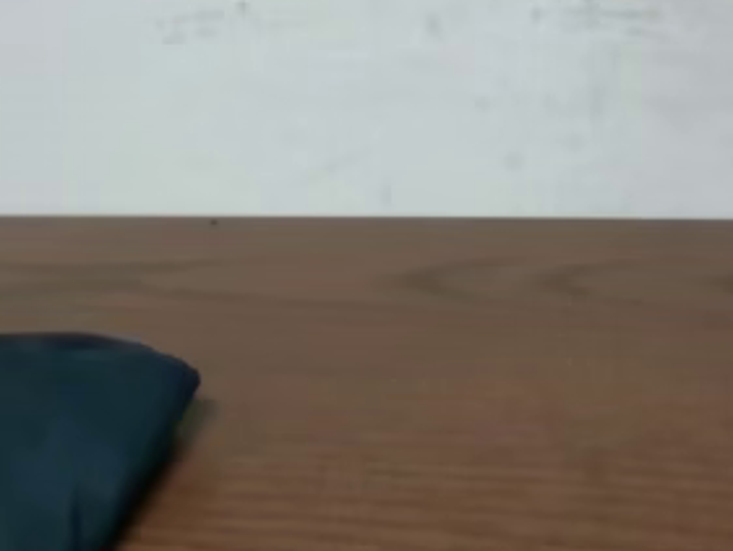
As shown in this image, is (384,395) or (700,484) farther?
(384,395)

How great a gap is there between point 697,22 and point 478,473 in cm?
34.3

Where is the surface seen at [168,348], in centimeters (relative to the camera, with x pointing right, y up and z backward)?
(-10.5, -4.1, -47.5)

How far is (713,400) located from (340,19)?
1.099ft

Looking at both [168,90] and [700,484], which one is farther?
[168,90]

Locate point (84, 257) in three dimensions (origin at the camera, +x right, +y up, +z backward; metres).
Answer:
(-0.181, 0.010, -0.583)

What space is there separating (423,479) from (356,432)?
4.6 centimetres

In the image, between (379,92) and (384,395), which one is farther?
(379,92)

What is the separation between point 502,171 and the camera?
0.591 meters

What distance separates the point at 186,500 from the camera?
363 millimetres

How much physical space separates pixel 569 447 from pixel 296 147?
1.035 feet

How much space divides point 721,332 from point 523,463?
0.536 ft

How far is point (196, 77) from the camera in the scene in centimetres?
59.2

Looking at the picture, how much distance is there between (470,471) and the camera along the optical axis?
363mm

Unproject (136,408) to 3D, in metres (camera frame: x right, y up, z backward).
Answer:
(-0.092, -0.055, -0.358)

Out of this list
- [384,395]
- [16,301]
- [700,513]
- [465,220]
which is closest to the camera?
[700,513]

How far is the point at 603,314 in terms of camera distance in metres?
0.477

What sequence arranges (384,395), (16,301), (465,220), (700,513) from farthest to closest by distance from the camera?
(465,220) > (16,301) > (384,395) > (700,513)

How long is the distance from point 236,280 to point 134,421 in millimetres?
195

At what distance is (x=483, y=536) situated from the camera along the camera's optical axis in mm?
328

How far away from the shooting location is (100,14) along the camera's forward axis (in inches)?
22.99

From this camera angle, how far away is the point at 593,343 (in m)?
0.449

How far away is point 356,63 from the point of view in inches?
22.59
